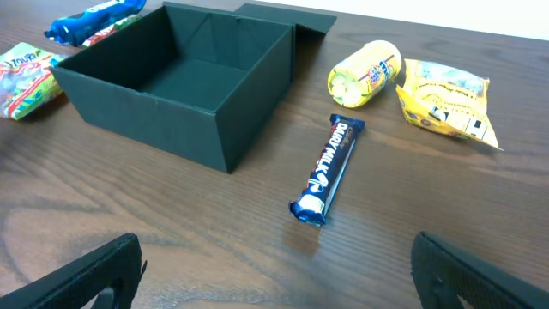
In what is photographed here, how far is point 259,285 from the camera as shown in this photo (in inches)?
8.26

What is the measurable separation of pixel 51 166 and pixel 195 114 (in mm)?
189

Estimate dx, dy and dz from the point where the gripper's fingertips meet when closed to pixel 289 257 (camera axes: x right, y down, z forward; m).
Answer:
(0.014, 0.049, 0.129)

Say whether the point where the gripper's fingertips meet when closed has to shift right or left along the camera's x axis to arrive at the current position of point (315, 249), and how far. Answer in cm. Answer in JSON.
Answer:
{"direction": "right", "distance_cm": 3.6}

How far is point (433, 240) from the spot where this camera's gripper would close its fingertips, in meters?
0.051

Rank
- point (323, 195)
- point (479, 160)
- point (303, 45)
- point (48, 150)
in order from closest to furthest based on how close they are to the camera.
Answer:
point (323, 195)
point (479, 160)
point (48, 150)
point (303, 45)

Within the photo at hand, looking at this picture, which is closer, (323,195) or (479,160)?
(323,195)

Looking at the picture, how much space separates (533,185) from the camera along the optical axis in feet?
0.867

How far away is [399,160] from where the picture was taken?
0.952 ft

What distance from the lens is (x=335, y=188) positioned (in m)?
0.264

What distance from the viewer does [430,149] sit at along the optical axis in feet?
0.980

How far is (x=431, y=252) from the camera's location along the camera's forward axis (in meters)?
0.082

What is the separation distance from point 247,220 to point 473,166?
0.775 ft

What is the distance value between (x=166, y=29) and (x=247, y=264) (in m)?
0.346

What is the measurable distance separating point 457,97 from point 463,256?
0.924 ft

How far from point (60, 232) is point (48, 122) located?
17.4cm

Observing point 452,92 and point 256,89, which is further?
point 452,92

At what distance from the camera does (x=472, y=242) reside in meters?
0.228

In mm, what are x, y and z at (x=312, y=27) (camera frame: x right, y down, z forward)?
(74, -227, 502)

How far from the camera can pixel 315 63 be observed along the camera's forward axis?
16.58 inches

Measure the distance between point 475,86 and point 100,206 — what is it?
424 millimetres

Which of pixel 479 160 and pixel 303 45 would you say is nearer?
pixel 479 160

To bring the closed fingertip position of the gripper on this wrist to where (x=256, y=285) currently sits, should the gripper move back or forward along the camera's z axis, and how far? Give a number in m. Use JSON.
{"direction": "forward", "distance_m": 0.115}

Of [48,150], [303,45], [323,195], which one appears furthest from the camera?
[303,45]

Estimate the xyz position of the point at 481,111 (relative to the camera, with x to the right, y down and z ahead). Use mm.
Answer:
(222, -45, 292)

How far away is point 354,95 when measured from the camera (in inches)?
12.77

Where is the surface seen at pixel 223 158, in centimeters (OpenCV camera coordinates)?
(-4.5, 0.5, 26.2)
